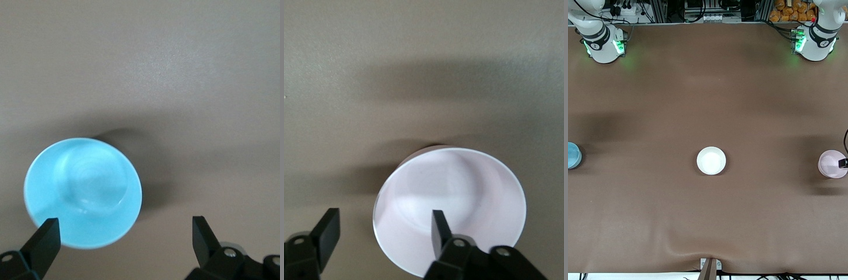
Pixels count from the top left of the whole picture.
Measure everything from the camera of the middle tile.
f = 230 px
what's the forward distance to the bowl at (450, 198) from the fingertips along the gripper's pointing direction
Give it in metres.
0.047 metres

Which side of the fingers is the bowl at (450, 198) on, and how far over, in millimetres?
Right 58 millimetres

